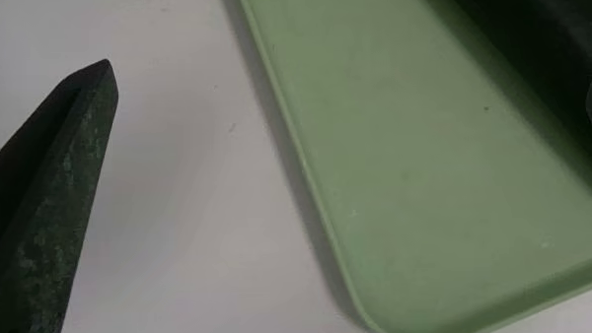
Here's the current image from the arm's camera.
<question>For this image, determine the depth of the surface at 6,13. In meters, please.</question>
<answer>0.277 meters</answer>
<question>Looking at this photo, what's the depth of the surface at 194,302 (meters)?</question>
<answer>0.274 meters</answer>
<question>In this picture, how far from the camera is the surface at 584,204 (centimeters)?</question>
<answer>28.5 centimeters</answer>
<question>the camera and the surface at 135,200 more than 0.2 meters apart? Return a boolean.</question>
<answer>true</answer>
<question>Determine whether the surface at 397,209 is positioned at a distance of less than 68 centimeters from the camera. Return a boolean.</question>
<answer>true</answer>
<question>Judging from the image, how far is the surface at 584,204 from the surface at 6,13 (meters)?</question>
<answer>0.271 meters</answer>
